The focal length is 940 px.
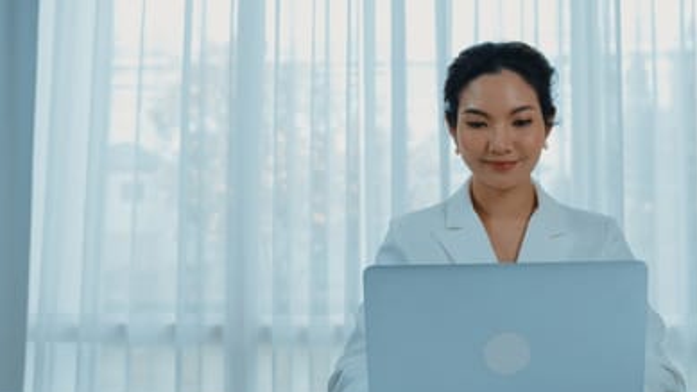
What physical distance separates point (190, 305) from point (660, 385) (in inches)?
69.4

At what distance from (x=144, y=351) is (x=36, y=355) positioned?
0.37 metres

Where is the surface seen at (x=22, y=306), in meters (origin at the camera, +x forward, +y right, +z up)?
(3.15, -1.04, -0.35)

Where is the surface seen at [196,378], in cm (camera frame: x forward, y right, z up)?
(305, -48, -57)

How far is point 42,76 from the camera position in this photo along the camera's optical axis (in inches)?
128

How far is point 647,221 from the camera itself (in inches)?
111

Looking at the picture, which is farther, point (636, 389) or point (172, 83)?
point (172, 83)

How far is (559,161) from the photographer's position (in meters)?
2.87

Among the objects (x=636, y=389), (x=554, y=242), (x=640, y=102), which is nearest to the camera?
(x=636, y=389)

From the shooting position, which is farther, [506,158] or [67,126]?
[67,126]

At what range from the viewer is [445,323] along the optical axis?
1.18 m

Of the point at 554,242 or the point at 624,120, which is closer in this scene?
the point at 554,242

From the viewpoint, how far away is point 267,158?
9.92ft

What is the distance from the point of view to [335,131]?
2.98 m

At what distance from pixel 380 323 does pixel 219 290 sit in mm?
1921

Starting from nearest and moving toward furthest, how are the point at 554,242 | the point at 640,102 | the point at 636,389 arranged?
the point at 636,389 < the point at 554,242 < the point at 640,102

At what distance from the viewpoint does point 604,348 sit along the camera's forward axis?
1172 mm

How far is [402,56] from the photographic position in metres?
2.94

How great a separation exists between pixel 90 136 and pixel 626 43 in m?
1.73

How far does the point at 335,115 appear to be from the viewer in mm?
2984

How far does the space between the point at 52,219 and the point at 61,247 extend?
0.10 metres

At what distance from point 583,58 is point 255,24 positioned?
3.44 feet

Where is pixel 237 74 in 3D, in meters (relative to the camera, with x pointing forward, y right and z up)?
(3.04, -0.35, 0.39)
